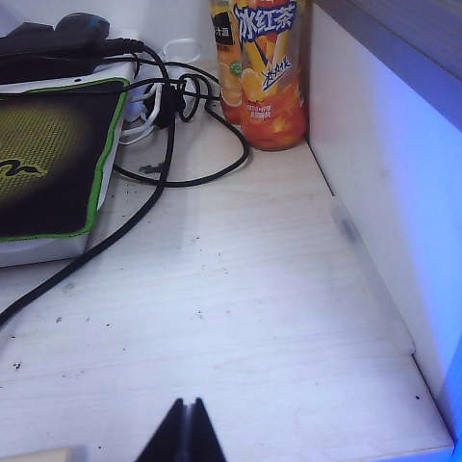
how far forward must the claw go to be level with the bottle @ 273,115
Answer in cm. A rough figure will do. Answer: 36 centimetres.
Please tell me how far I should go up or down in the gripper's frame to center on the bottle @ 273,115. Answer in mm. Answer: 46 millimetres down.
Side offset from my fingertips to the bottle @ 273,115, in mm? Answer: 45 millimetres to the right.
